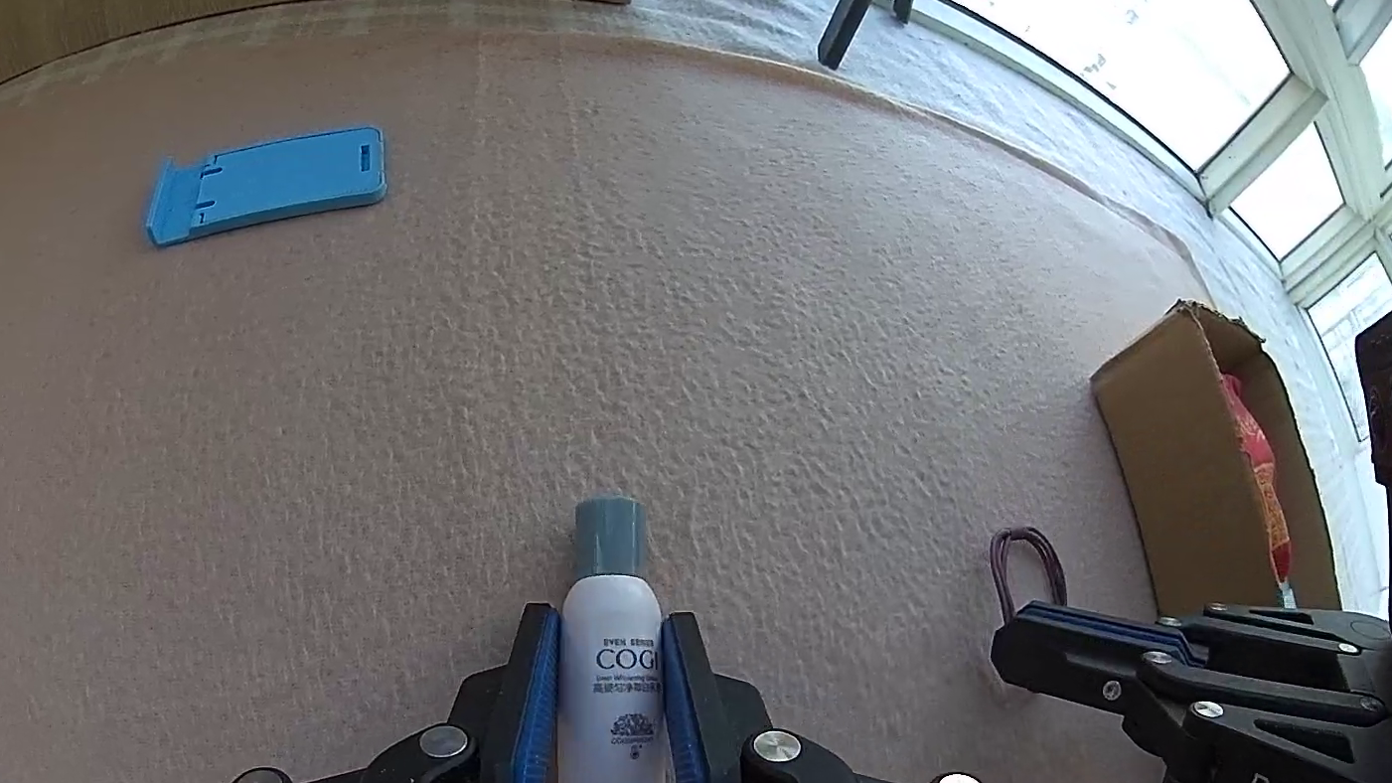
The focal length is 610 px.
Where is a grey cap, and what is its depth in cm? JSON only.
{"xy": [608, 525], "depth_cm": 12.4}
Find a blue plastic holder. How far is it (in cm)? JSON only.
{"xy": [321, 170], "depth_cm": 15.8}
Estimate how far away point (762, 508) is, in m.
0.15
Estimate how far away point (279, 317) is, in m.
0.14
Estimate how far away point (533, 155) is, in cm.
18.3
